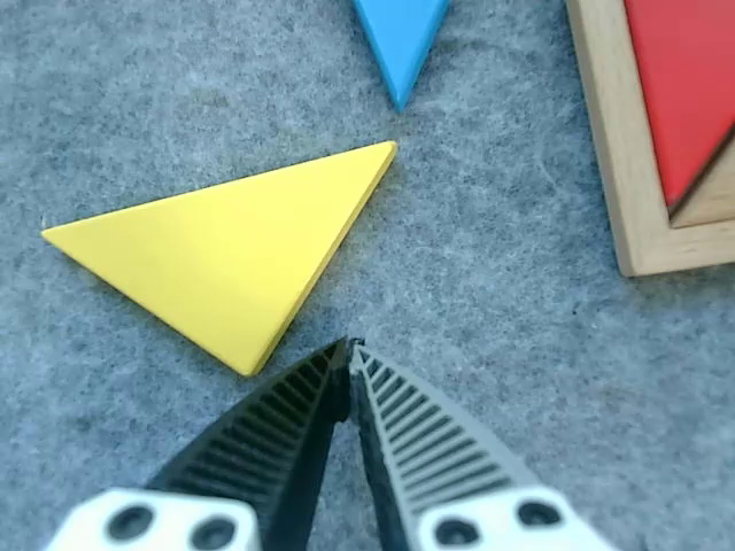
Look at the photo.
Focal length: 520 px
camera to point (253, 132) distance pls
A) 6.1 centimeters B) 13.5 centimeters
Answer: B
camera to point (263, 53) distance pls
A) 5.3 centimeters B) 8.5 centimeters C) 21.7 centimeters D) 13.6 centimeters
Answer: D
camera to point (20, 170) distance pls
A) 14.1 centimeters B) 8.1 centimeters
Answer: A
